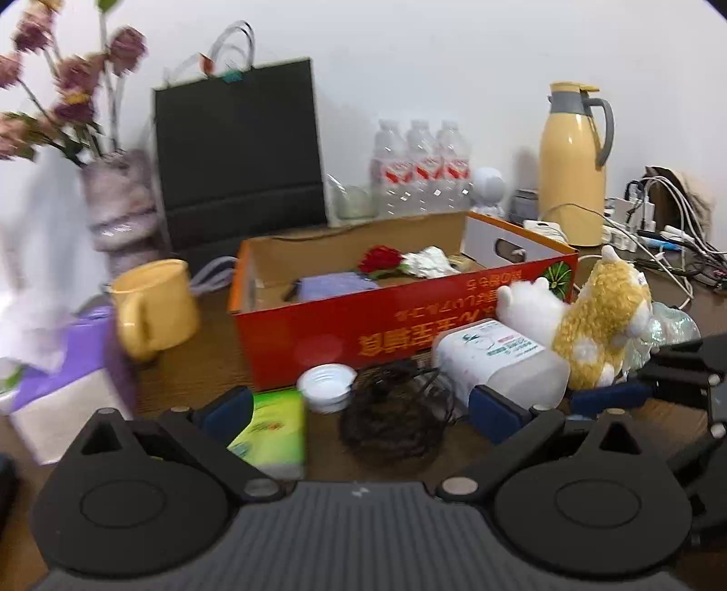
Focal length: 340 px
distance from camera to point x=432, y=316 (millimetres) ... 266
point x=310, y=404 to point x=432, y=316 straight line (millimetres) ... 117
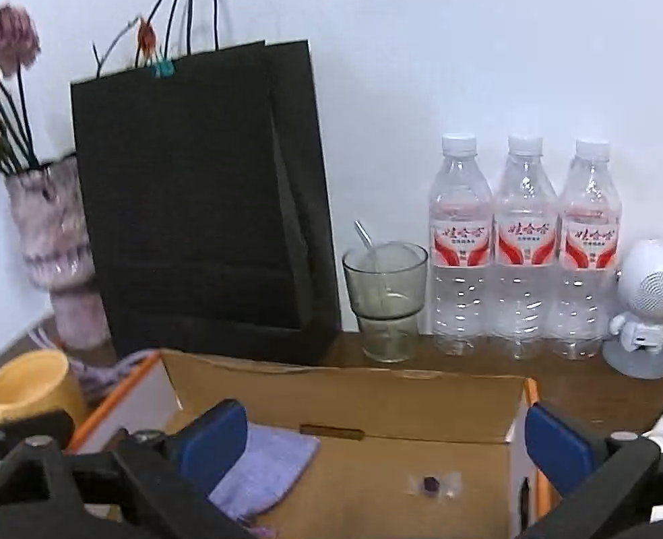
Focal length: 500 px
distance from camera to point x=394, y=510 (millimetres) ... 327
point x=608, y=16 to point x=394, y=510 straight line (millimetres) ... 465
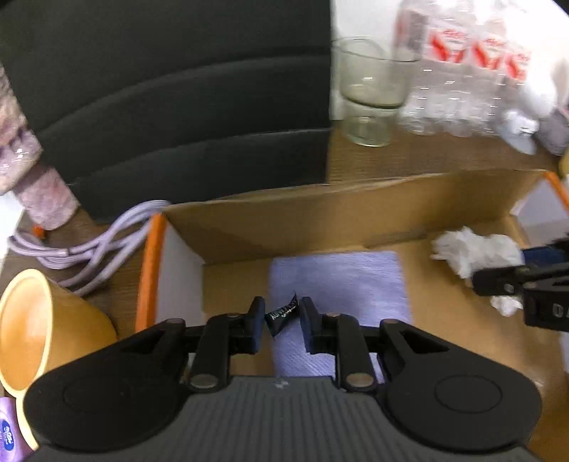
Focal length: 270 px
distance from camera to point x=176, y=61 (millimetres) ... 132
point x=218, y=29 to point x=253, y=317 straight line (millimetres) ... 160
